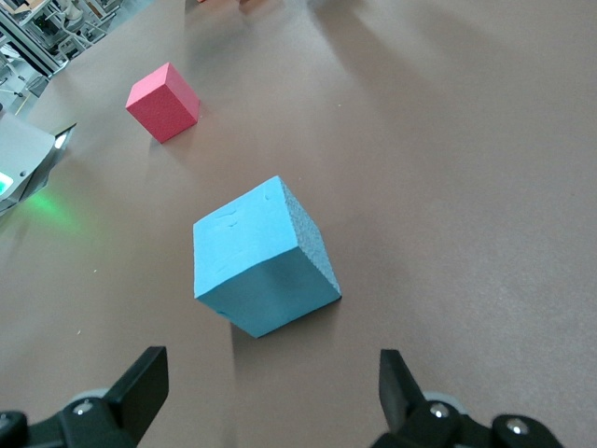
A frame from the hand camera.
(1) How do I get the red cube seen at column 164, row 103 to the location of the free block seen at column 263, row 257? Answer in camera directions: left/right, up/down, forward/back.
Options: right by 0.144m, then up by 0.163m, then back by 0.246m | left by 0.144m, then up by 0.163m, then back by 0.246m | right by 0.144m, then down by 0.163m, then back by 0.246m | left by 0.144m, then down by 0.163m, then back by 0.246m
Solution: right by 0.144m, then down by 0.163m, then back by 0.246m
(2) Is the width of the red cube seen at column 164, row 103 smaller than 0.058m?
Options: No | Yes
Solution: No
